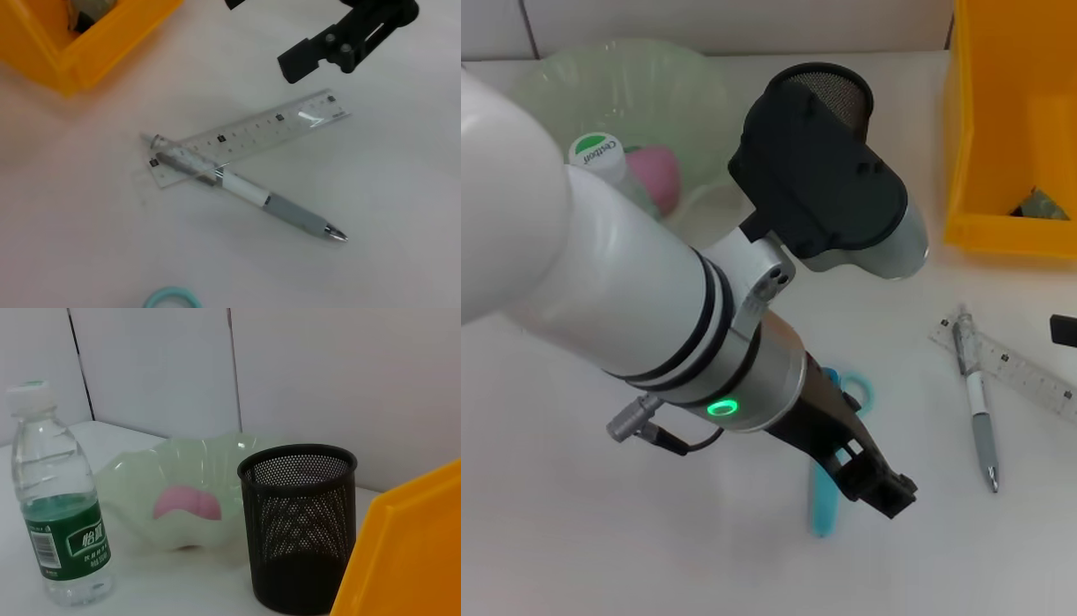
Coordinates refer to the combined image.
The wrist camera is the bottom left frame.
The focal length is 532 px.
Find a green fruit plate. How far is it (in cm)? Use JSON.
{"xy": [135, 479], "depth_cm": 58.8}
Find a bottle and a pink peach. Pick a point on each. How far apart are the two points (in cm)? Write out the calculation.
Bottle: at (64, 522), depth ≈ 40.6 cm
Pink peach: at (187, 505), depth ≈ 48.2 cm
Difference in the image plane ≈ 9.4 cm
Depth difference = 48.2 − 40.6 = 7.6 cm
Distance = √(difference in the image plane² + depth difference²) = √(9.4² + 7.6²) = 12.1 cm
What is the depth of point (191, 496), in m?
0.488
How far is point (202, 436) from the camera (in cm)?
76.1
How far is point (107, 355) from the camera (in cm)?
87.8
